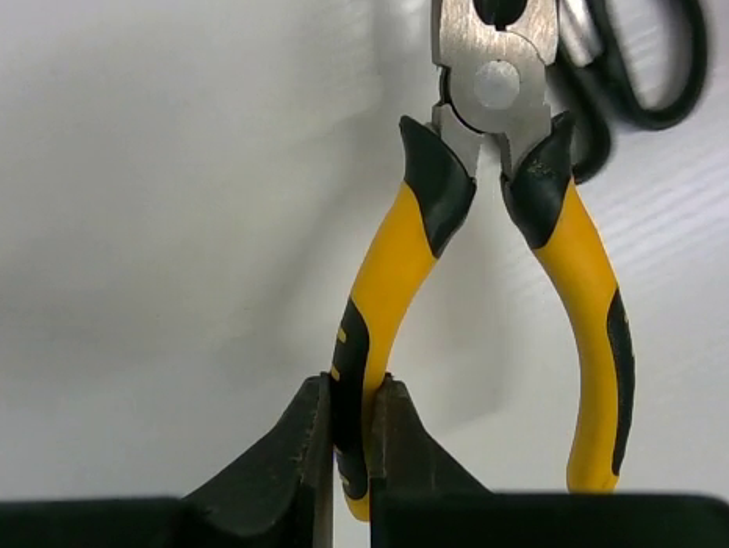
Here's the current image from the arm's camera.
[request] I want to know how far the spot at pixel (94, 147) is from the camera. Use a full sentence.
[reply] The spot at pixel (94, 147) has a depth from the camera of 16.9 centimetres.
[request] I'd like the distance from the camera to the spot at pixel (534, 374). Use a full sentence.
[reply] Seen from the camera, the spot at pixel (534, 374) lies at a depth of 20.2 centimetres.
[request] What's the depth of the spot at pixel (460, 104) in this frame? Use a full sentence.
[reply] In camera coordinates, the spot at pixel (460, 104) has a depth of 11.9 centimetres.
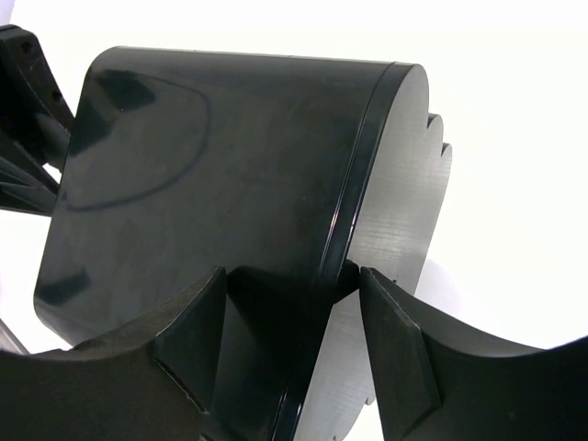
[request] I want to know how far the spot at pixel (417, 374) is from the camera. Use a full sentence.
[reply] The spot at pixel (417, 374) has a depth from the camera of 8.1 centimetres.
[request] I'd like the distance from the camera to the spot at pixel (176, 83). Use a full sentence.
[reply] Seen from the camera, the spot at pixel (176, 83) lies at a depth of 17.8 centimetres.
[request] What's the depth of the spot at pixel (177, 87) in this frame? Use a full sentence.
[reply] In camera coordinates, the spot at pixel (177, 87) has a depth of 17.7 centimetres.
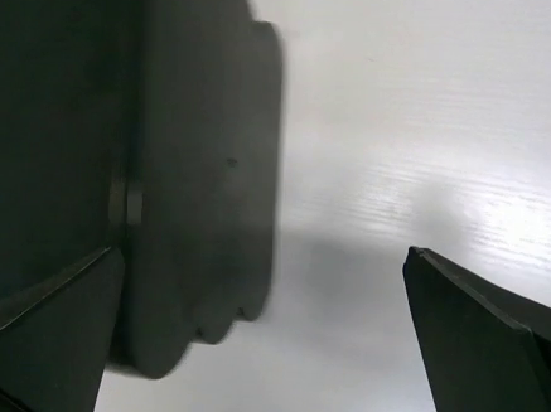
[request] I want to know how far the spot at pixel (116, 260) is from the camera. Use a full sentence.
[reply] The spot at pixel (116, 260) has a depth from the camera of 14.5 centimetres.
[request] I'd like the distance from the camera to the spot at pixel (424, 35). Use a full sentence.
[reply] Seen from the camera, the spot at pixel (424, 35) lies at a depth of 33.1 centimetres.
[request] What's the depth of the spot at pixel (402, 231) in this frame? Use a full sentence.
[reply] In camera coordinates, the spot at pixel (402, 231) has a depth of 32.7 centimetres.
